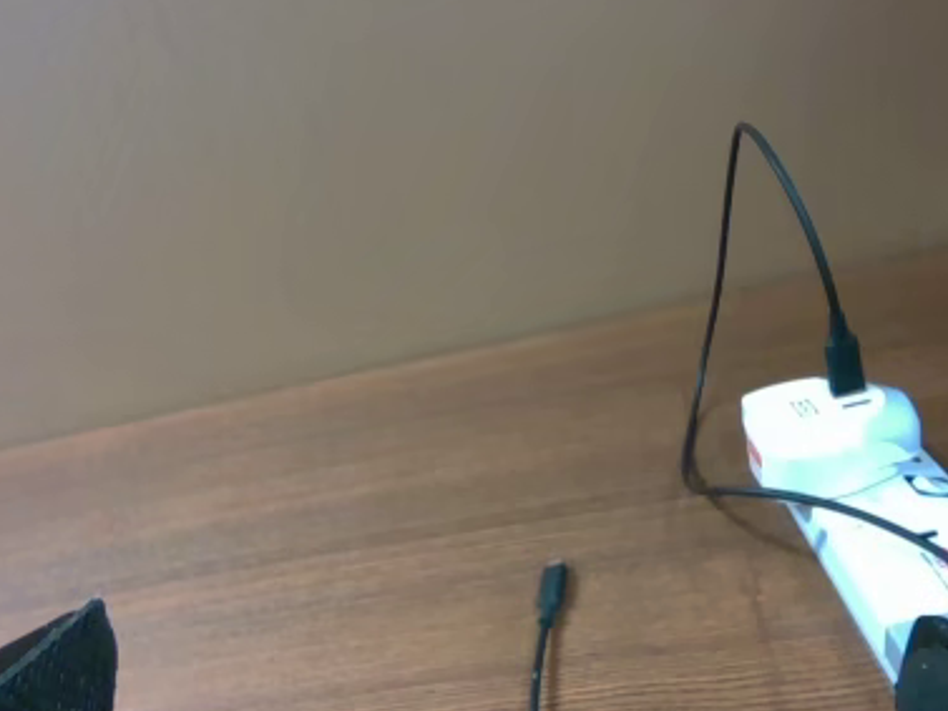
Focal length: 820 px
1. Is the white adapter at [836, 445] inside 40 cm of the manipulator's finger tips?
yes
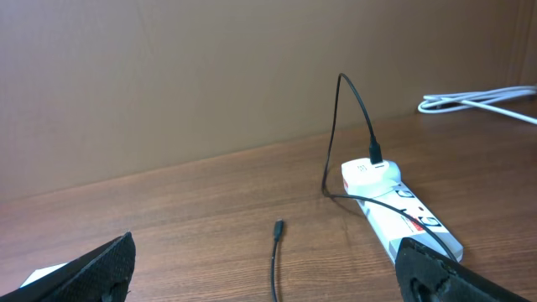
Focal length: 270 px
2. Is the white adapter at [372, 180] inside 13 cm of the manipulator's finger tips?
no
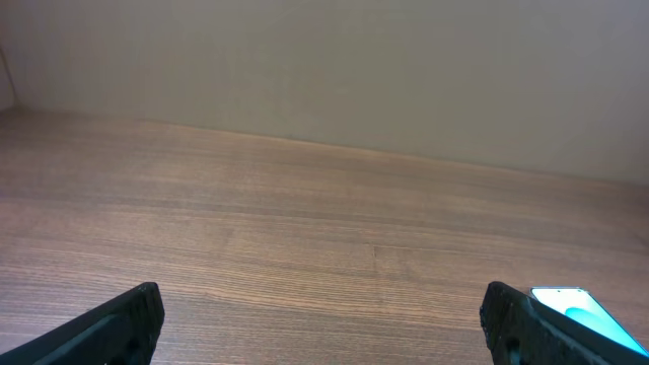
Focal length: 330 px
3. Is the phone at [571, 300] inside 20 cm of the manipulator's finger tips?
no
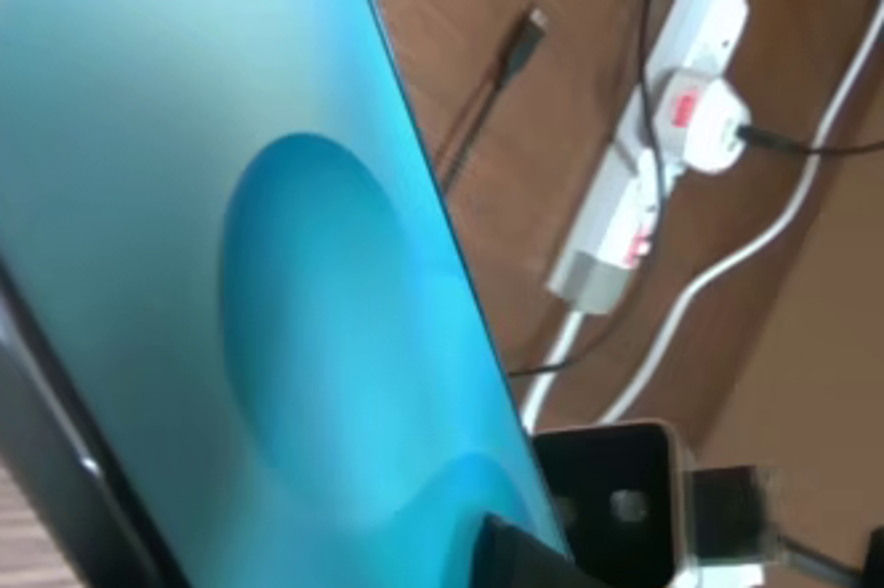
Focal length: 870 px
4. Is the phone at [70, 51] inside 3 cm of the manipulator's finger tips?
no
